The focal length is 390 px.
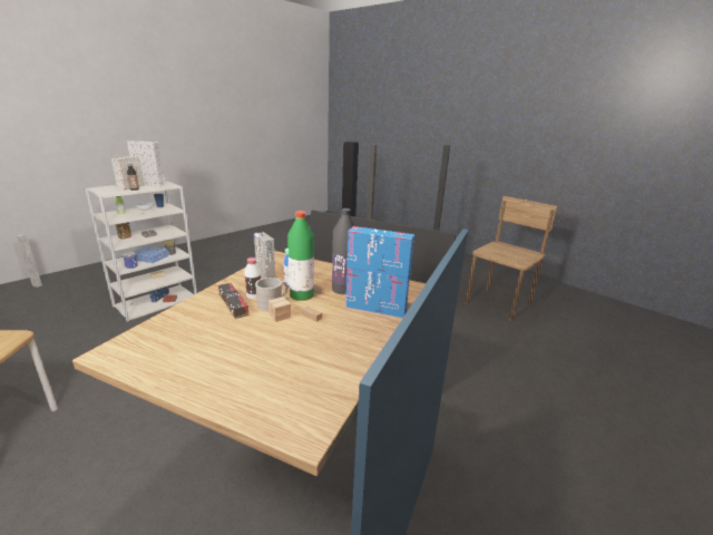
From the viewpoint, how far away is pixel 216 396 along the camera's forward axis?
93.4 cm

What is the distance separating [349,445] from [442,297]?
3.588 ft

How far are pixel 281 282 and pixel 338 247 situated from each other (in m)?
0.231

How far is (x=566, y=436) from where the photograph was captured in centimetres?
199.1

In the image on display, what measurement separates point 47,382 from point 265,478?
122.3cm

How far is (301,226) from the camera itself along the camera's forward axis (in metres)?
1.295

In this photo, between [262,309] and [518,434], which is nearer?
[262,309]

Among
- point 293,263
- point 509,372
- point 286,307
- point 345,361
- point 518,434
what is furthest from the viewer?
point 509,372

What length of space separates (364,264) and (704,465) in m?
1.981

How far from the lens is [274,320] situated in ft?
4.108

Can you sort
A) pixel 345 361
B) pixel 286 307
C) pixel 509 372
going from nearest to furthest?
pixel 345 361
pixel 286 307
pixel 509 372

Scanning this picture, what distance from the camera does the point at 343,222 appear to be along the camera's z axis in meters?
1.354

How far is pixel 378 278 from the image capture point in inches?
50.20

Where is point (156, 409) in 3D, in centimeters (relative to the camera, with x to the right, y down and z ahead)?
(-104.8, 74.5, 204.4)

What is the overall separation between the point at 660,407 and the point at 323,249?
2.104 metres

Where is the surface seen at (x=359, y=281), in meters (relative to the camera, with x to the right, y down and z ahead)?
(0.009, 0.046, 1.301)

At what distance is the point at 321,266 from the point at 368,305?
1.362 feet

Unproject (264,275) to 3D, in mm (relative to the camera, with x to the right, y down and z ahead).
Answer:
(-350, 32, 1485)

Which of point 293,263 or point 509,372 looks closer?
point 293,263

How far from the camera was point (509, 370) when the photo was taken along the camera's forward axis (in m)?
2.466

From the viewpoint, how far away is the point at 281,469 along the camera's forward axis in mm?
1746

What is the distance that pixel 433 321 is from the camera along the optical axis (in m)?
1.100
